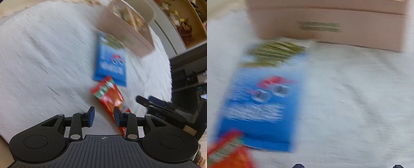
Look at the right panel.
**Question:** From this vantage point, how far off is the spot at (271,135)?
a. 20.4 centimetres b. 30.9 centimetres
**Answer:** a

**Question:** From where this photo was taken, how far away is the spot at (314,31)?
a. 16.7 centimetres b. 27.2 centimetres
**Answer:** b

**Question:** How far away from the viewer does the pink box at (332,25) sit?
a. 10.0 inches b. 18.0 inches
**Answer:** a

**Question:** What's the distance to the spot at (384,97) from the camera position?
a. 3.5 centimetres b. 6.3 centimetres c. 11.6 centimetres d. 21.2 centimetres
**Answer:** d

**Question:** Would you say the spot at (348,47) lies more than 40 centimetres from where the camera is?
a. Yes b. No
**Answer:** b

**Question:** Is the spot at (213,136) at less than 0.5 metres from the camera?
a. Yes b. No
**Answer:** a

